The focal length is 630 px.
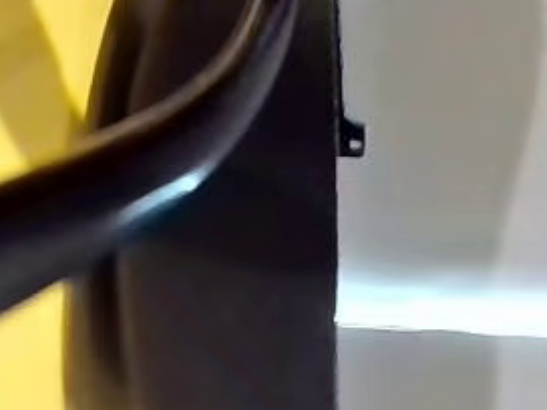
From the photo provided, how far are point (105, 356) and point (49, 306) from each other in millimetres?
20

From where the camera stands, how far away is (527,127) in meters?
0.659

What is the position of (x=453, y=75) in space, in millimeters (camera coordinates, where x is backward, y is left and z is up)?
(-663, -195, 140)

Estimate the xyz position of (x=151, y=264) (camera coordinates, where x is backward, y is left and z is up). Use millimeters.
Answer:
(-96, 18, -9)

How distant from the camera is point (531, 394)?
0.694 meters

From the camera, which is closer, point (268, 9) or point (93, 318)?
point (268, 9)

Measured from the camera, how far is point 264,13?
0.253ft

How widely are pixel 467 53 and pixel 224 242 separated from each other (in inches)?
24.51

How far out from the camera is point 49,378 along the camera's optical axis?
0.100m

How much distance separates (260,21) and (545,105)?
2.126ft

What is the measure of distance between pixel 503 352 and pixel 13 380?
2.285ft

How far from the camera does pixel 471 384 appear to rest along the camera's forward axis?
2.343 feet

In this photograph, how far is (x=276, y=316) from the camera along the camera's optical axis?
0.323ft

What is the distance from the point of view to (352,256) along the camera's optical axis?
28.78 inches

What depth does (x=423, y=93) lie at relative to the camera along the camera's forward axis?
0.673 meters

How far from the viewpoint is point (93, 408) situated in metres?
0.112

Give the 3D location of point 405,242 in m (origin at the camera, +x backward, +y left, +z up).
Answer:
(-0.715, -0.151, -0.042)

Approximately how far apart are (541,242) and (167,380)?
662 mm

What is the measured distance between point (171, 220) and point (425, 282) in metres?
0.661
